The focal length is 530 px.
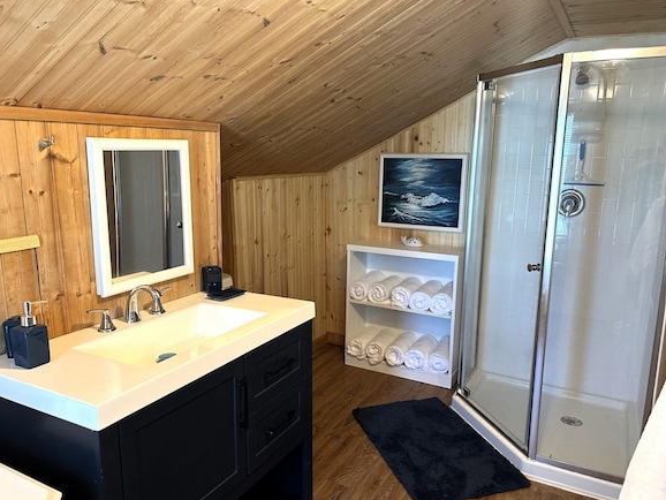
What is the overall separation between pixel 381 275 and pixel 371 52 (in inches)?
72.4

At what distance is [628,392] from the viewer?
10.1 ft

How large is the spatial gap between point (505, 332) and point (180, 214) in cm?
221

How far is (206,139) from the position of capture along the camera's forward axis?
7.08 ft

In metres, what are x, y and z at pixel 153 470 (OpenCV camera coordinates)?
(-0.47, 0.58, 1.41)

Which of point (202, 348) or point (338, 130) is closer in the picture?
point (202, 348)

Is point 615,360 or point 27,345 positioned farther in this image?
point 615,360

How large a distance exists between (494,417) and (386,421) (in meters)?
0.58

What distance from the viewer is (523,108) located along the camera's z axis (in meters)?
3.03

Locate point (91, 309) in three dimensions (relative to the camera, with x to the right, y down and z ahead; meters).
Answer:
(-0.80, 0.20, 1.77)

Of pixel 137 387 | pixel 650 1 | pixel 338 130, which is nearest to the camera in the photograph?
pixel 137 387

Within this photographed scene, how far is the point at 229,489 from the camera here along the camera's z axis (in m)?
1.68

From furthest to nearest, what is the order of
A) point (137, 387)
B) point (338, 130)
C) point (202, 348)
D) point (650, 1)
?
point (338, 130) → point (650, 1) → point (202, 348) → point (137, 387)

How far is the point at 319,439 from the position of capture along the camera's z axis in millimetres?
2783

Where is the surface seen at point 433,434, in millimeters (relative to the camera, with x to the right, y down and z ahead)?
(533, 977, 2804)

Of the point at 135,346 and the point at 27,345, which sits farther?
the point at 135,346

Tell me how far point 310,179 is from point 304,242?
44 cm

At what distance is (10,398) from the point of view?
4.50 feet

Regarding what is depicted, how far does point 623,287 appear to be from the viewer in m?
2.99

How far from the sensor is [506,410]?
2881 mm

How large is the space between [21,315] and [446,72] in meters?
2.26

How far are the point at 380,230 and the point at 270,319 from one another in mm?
2050

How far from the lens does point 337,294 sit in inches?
158
